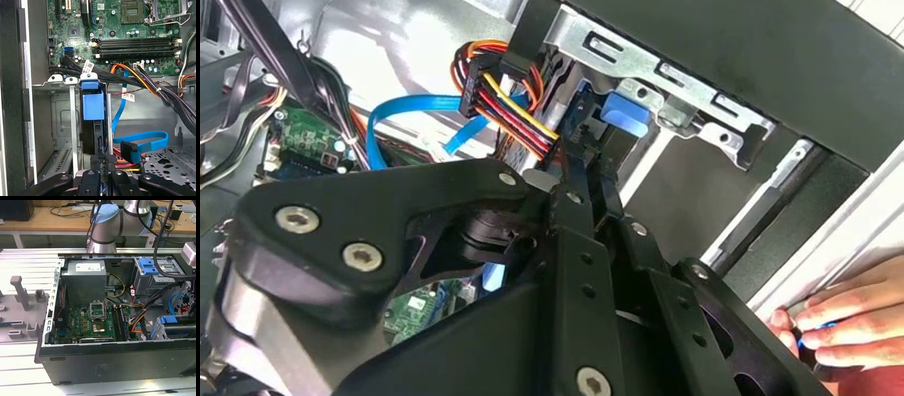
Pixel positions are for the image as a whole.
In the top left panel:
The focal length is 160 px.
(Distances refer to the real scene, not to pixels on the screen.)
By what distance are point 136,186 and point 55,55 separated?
10.54 inches

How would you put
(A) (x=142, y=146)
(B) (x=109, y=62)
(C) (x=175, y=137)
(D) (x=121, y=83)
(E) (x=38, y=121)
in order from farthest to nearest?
(C) (x=175, y=137) > (B) (x=109, y=62) > (D) (x=121, y=83) > (E) (x=38, y=121) > (A) (x=142, y=146)

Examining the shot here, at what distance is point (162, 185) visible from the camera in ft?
0.311

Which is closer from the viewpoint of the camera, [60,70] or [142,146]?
[142,146]

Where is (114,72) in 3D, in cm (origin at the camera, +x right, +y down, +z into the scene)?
(2.8, -4.2, 27.4)

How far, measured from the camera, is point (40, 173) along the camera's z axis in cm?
20.9

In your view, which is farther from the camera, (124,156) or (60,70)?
(60,70)

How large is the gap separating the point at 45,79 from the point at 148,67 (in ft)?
0.611

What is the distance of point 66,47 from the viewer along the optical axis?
30.0cm

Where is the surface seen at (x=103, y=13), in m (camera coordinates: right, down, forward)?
(0.011, -0.160, 0.306)

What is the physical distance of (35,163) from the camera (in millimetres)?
156

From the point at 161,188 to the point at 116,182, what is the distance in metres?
0.026

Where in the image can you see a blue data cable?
[159, 143]

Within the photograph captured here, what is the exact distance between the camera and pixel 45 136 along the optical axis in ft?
0.842

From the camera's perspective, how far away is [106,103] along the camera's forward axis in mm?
178

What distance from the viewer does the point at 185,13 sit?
0.284 metres

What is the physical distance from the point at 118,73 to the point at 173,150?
0.618ft

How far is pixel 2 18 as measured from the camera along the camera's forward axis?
0.146 metres
